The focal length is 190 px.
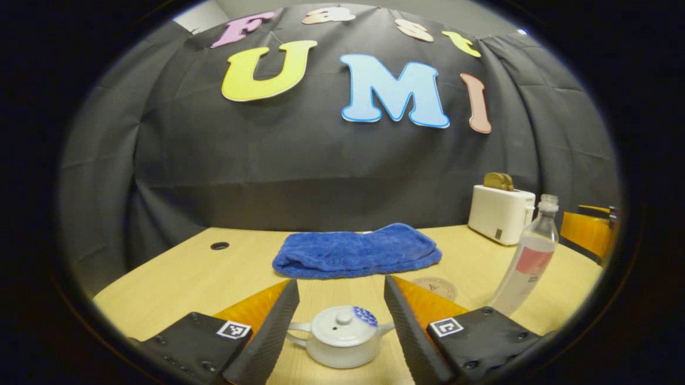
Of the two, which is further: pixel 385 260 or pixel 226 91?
pixel 226 91

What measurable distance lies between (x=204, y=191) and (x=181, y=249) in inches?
9.58

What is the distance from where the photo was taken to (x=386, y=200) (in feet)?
1.92

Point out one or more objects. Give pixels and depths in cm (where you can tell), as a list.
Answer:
- small white teapot (342,343)
- table (186,271): 27.1 cm
- folded blue towel (356,252): 38.4 cm
- round brown coaster (434,288): 26.5 cm

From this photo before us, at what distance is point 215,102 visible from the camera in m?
0.48

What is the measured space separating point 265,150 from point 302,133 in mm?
126

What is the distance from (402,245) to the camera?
400 mm

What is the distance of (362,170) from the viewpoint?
22.10 inches

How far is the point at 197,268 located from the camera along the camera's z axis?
298 millimetres

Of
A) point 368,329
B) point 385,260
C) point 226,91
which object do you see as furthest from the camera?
point 226,91

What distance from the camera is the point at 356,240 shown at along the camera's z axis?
43.6cm

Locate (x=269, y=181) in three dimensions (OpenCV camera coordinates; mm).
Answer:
(-222, -39, 543)

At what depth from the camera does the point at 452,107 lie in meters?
0.53

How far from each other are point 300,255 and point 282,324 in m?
0.28

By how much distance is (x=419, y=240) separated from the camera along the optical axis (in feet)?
1.33

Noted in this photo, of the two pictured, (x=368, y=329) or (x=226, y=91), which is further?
(x=226, y=91)

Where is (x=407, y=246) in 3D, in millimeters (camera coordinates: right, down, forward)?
(147, 138, 390)

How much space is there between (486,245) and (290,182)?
61.7 centimetres
